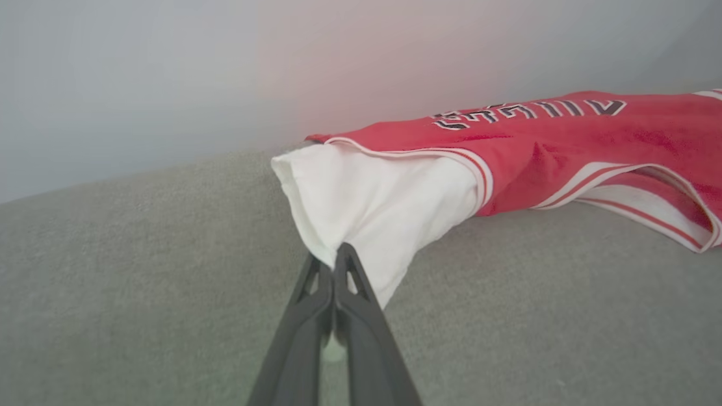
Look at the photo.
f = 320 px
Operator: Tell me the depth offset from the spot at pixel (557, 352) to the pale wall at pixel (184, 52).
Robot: The pale wall at pixel (184, 52) is farther from the camera than the spot at pixel (557, 352) by 3.9 inches.
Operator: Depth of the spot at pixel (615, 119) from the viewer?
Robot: The spot at pixel (615, 119) appears at a camera distance of 9.4 inches.
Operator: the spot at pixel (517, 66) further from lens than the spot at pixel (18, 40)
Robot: Yes
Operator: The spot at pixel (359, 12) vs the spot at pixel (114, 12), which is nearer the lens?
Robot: Of the spot at pixel (359, 12) and the spot at pixel (114, 12), the camera is closer to the spot at pixel (114, 12).
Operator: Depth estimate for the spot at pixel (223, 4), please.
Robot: The spot at pixel (223, 4) appears at a camera distance of 10.1 inches.
